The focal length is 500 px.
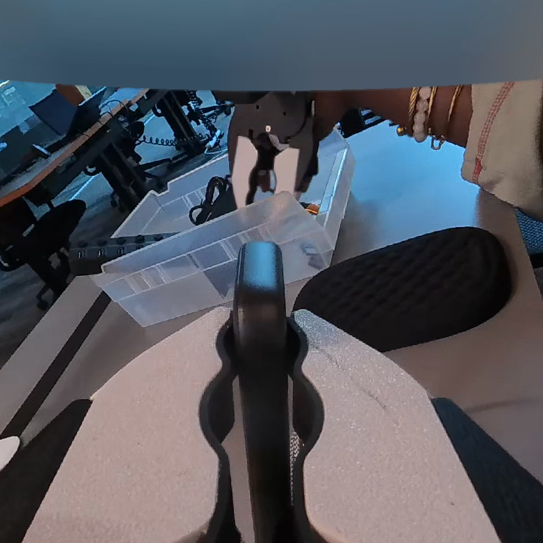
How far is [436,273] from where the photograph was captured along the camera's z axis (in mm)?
408

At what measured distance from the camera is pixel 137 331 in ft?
2.123

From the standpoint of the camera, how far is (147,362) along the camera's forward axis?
0.102m

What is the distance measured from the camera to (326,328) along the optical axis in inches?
4.56

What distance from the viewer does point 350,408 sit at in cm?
8.9

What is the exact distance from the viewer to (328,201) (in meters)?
0.556

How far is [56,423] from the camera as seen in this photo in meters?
0.087

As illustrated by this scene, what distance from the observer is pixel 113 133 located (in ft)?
10.325
